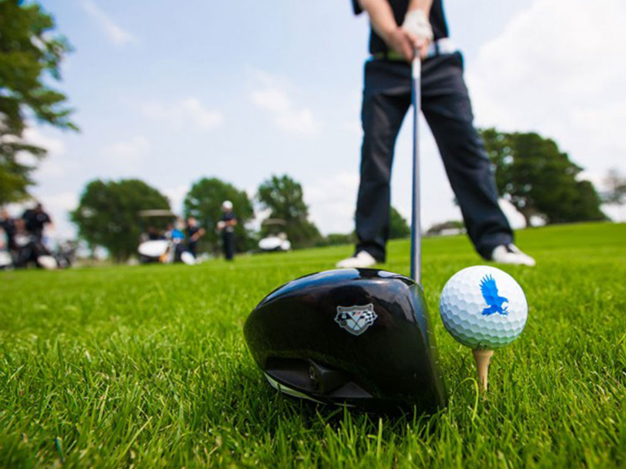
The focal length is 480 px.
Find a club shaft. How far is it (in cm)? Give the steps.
Location: (416, 177)
Endpoints: (416, 51), (416, 282)
Size in pixels = 282 - 51 = 231 px
Physical size ≈ 69.5 cm
Distance from the camera = focal length · physical size / size in pixels = 480 · 69.5 / 231 = 144.4 cm
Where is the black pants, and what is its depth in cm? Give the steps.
Location: (449, 145)
Endpoints: (395, 61), (483, 257)
Size in pixels = √((483 - 395)² + (257 - 61)²) = 215 px
Physical size ≈ 105.7 cm
Distance from the camera = focal length · physical size / size in pixels = 480 · 105.7 / 215 = 236.0 cm
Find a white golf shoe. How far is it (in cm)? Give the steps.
Location: (511, 256)
Endpoints: (493, 251), (533, 261)
Size in pixels = √((533 - 493)² + (261 - 251)²) = 41 px
Physical size ≈ 20.6 cm
Distance from the camera = focal length · physical size / size in pixels = 480 · 20.6 / 41 = 241.2 cm
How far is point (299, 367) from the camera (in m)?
0.872
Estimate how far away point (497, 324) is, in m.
0.940
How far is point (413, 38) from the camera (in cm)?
191.6
